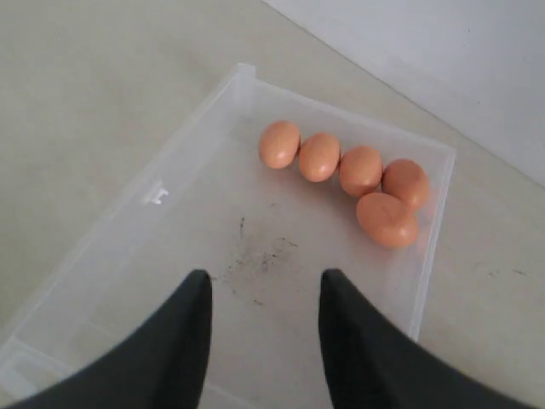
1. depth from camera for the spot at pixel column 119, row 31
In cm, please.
61.7 cm
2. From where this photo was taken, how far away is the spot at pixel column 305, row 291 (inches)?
14.2 in
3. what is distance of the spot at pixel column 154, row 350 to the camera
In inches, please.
3.0 in
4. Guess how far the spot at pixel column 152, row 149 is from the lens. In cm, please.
46.2 cm
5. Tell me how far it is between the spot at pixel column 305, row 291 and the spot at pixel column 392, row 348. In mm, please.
289 mm
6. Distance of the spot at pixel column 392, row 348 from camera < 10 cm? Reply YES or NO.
YES
